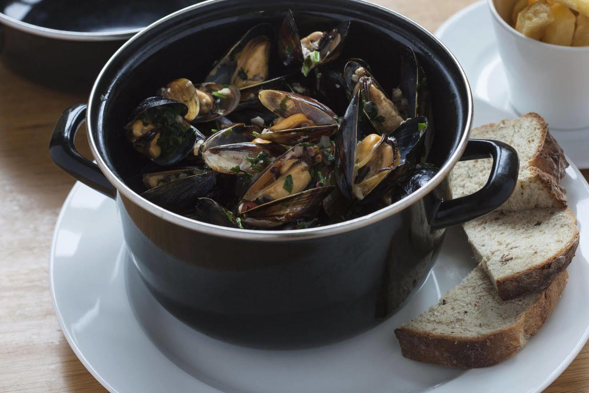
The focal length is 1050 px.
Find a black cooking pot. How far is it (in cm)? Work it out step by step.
Pixel: (279, 260)
Edge pixels: (53, 137), (497, 206)
Size in the image = sqrt((497 - 53)^2 + (206 - 137)^2) = 449 px
Physical size ≈ 20.7 cm
Depth = focal length * physical size / size in the image = 1050 * 20.7 / 449 = 48.4 cm
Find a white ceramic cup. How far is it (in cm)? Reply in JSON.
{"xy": [565, 67], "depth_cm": 63.0}
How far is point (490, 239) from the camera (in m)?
0.550
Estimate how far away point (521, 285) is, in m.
0.521
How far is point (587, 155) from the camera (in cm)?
63.6
